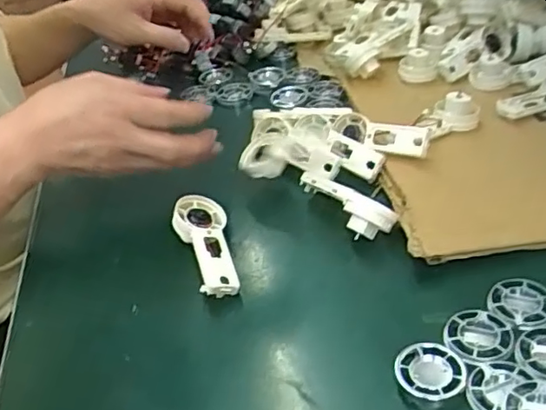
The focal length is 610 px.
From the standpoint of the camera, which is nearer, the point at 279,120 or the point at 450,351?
the point at 450,351

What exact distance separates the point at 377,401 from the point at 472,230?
136mm

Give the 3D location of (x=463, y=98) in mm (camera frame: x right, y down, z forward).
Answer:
(160, -89, 517)

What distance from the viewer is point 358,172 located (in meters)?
0.503

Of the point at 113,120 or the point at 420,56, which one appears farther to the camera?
the point at 420,56

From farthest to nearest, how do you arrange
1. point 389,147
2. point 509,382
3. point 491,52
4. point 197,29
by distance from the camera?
point 197,29, point 491,52, point 389,147, point 509,382

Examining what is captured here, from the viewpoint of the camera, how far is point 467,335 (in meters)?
0.365

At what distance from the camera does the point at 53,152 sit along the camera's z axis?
0.462 meters

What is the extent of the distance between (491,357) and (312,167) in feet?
0.695

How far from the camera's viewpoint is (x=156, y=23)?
660 millimetres

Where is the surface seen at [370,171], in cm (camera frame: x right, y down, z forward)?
(7.8, -2.7, 49.4)

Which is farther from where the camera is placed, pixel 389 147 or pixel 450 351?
pixel 389 147

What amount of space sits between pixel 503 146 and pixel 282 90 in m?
0.234

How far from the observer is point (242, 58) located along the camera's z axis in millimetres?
717

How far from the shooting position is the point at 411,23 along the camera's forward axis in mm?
638

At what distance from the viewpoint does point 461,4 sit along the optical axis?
0.603 metres

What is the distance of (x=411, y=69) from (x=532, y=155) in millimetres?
163

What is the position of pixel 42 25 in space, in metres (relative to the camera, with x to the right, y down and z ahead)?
(-0.256, -0.198, 0.679)

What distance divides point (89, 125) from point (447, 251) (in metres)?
0.271

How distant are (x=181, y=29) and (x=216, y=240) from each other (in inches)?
11.85

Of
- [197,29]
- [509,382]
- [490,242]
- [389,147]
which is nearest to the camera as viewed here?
[509,382]

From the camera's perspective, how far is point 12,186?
18.57 inches

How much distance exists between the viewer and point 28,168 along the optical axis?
467 mm
